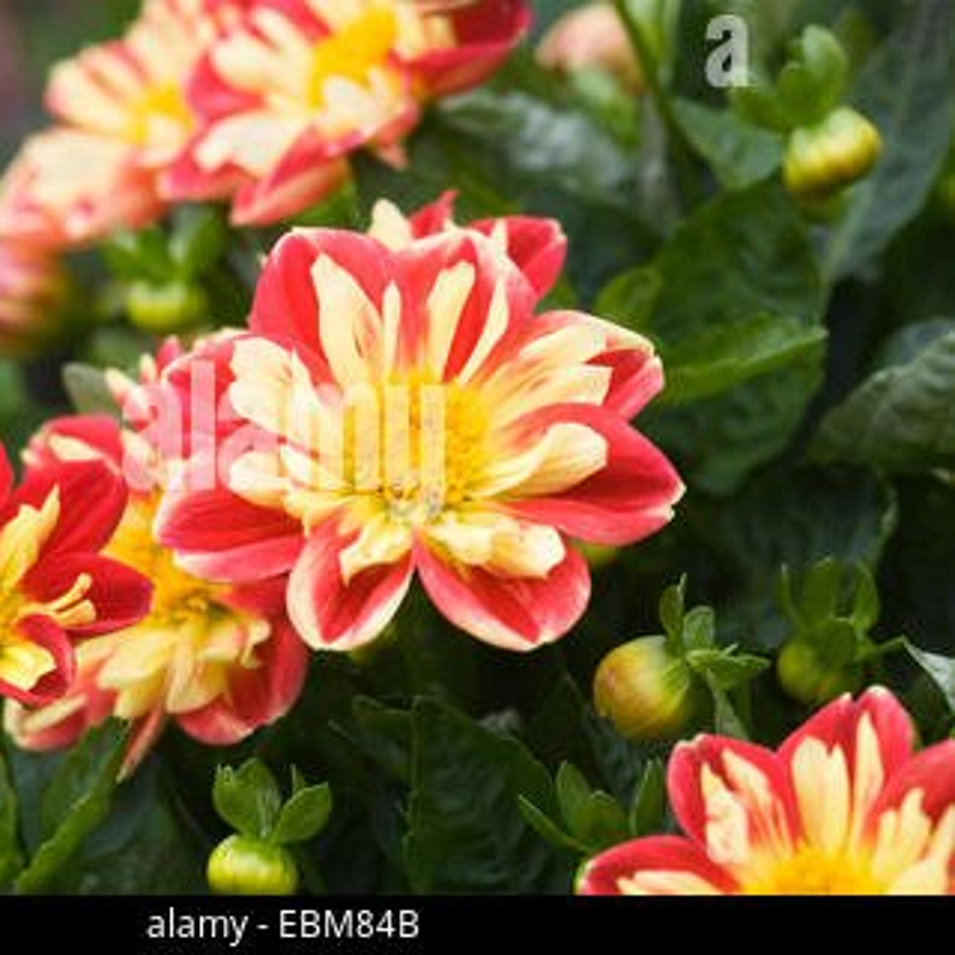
<question>Let's figure out how wide the bud on stem @ (646, 690) is. I need it in mm. Reply in plain English.</question>
<answer>Around 21 mm, I'd say.</answer>
<question>the flower petal @ (607, 490) how wide
I need it in mm. Reply in plain English.</question>
<answer>Approximately 24 mm.</answer>
<question>Does the dahlia bloom facing camera @ (419, 437) have a width larger than 60 mm? Write 1 for yes and 0 for no.</question>
<answer>1</answer>
<question>Would you mind estimating how wide the yellow flower center @ (416, 446) is? I need it in mm. Reply in plain English.</question>
<answer>It's about 29 mm across.</answer>
<question>How far from the yellow flower center @ (416, 446) is the flower petal @ (607, 490)? I need it in mm. Reply in plain English.</question>
<answer>My estimate is 39 mm.</answer>
<question>distance from camera to the yellow flower center @ (416, 446)? I need it in mm. Reply in plain English.</question>
<answer>600 mm from the camera.</answer>
<question>How far into the scene is the dahlia bloom facing camera @ (419, 437), counting from the camera? I need it in mm. Reply in plain English.</question>
<answer>602 mm or so.</answer>
